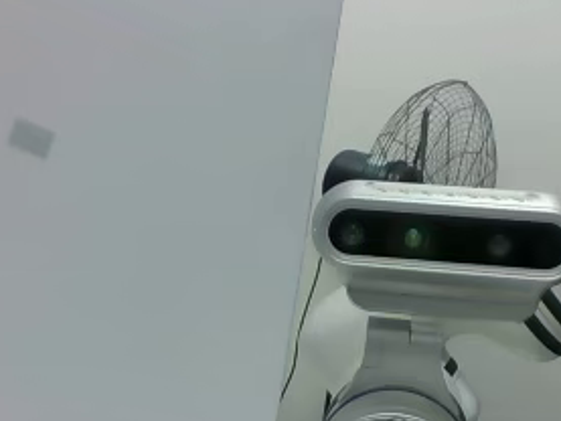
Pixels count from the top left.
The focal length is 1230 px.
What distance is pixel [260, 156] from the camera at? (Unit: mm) 844 mm
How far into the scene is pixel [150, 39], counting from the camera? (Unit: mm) 845 mm
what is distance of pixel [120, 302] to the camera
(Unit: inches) 33.5 in
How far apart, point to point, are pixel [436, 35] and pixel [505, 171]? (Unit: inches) 10.9 in
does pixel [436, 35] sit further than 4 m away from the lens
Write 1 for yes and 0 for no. 0
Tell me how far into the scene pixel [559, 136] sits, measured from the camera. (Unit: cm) 227.8 cm
